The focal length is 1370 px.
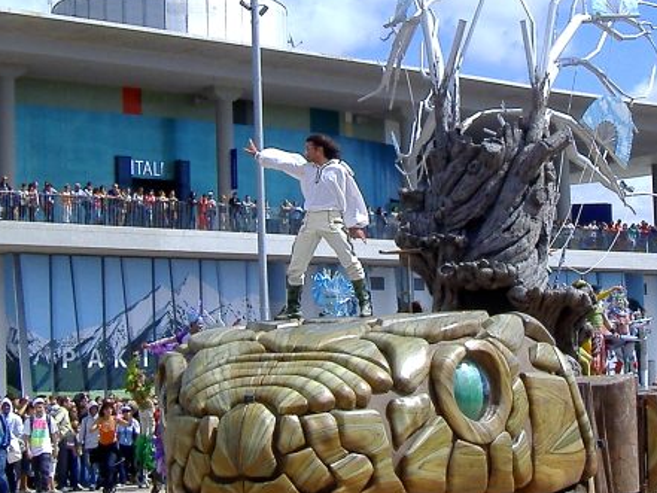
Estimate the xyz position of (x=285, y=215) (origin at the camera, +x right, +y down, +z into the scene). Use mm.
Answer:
(-1151, -832, 36470)

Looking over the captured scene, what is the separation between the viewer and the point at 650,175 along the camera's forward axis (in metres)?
56.9

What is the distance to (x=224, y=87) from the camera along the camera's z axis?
39.6 metres

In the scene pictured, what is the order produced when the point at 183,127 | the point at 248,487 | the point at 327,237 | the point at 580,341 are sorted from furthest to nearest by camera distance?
the point at 183,127 > the point at 580,341 > the point at 327,237 > the point at 248,487

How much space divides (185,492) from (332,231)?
4.01 meters

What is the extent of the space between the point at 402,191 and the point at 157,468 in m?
6.88

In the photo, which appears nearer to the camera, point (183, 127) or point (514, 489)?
point (514, 489)

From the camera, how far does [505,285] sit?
16416mm

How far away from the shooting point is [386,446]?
10.1 meters

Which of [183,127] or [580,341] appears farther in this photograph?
[183,127]

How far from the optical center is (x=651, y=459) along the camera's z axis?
1557cm

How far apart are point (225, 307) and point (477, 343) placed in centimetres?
2720

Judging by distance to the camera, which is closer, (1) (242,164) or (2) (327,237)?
(2) (327,237)

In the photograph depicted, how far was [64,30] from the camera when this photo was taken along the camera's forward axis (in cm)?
3558

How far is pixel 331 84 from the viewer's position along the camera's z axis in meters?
41.1

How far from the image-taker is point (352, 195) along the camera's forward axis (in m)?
13.5

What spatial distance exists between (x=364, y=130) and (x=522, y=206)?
28.3m

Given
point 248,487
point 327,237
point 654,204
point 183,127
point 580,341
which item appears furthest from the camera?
point 654,204

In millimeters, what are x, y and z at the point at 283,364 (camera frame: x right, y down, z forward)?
(-339, 892, 10368)

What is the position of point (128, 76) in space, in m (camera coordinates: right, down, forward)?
(-5.64, -4.79, 38.68)

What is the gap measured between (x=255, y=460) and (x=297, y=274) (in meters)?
4.23

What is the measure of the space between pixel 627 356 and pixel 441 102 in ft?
39.4

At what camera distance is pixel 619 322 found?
27925mm
